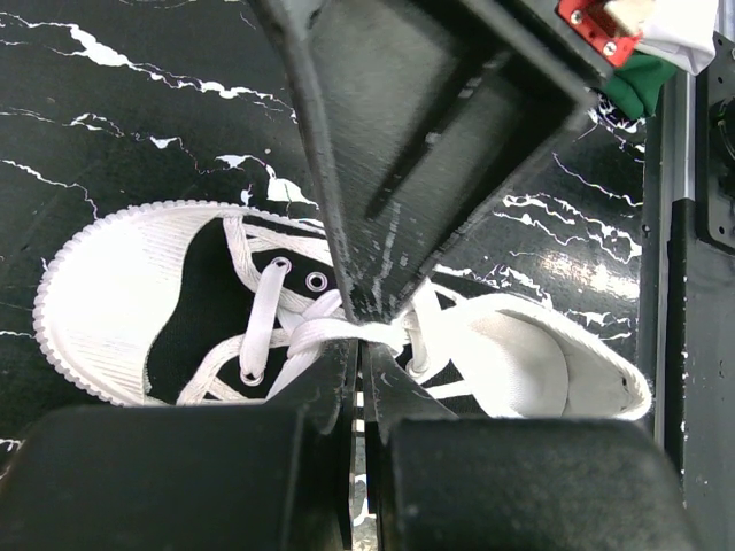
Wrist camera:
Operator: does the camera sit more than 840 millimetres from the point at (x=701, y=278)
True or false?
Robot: false
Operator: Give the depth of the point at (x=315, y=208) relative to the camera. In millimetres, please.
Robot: 239 millimetres
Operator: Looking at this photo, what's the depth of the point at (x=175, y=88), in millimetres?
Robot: 225 millimetres
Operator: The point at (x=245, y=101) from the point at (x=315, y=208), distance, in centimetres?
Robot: 6.8 centimetres
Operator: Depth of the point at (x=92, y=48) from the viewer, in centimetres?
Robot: 21.4 centimetres
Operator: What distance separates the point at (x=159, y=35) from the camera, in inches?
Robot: 8.9 inches
